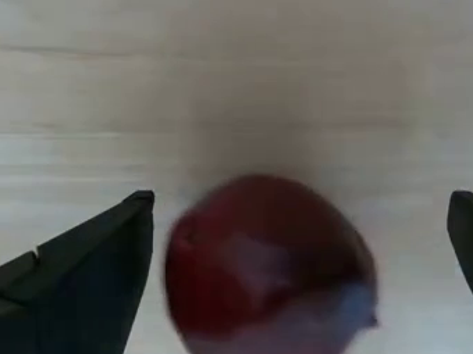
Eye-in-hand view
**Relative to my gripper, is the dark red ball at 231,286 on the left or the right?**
left

